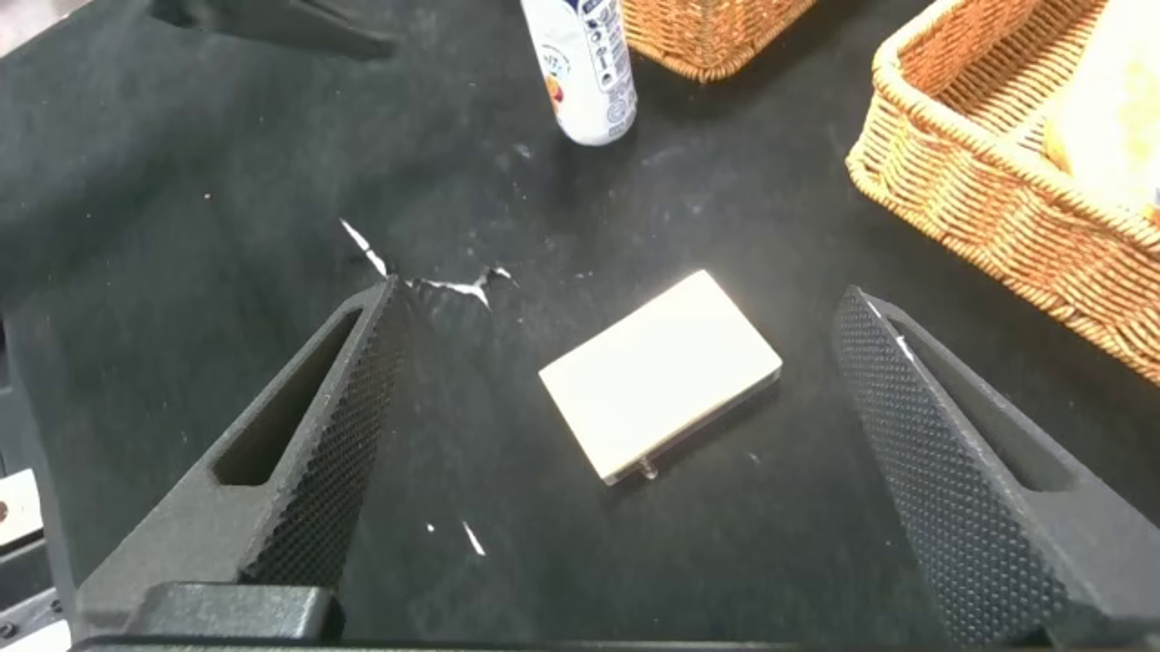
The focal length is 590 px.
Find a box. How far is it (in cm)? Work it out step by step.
Location: (662, 377)
Endpoints: (575, 437), (751, 325)
Size in pixels = √((751 − 575)² + (437 − 325)²) = 209 px
Physical size ≈ 9.7 cm
Distance = focal length × physical size / size in pixels = 590 × 9.7 / 209 = 27.4 cm
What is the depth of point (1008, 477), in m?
0.084
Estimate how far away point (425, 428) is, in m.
0.309
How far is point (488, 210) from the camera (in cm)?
36.3
